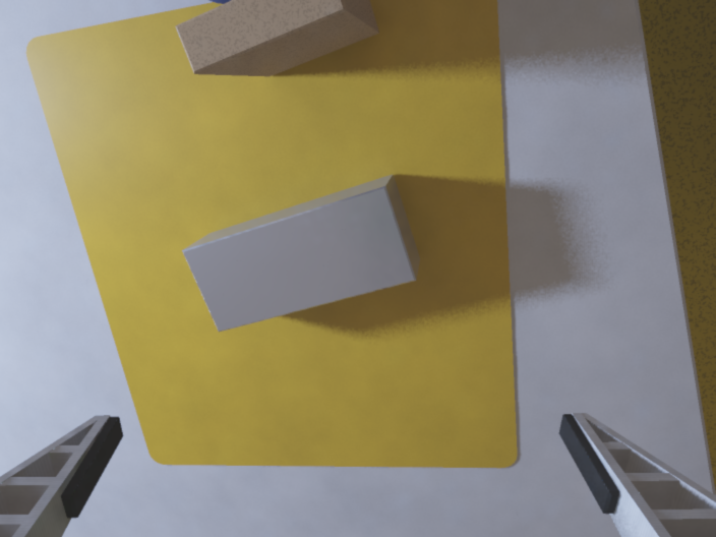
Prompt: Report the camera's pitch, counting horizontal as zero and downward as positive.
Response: 69 degrees

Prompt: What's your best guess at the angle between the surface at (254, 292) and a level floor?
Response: 0 degrees

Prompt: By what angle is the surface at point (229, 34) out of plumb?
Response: 90 degrees

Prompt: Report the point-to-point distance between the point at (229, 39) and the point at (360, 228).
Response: 98 millimetres

